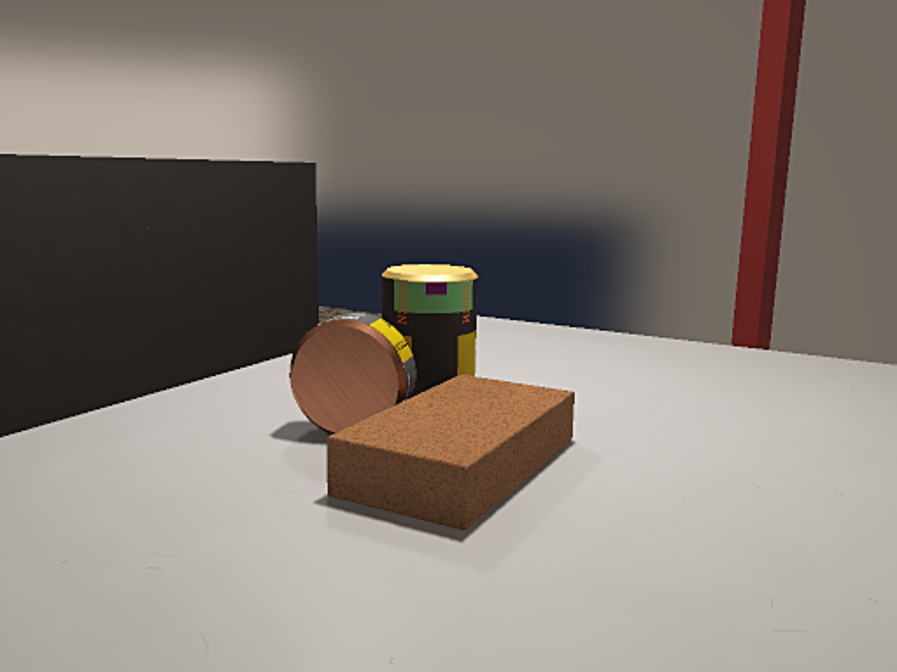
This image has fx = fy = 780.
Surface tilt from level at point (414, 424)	0°
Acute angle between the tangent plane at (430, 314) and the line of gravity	0°
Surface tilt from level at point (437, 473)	90°
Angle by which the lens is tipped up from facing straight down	78°
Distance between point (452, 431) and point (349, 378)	11 cm
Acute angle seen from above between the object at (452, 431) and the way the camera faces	28°
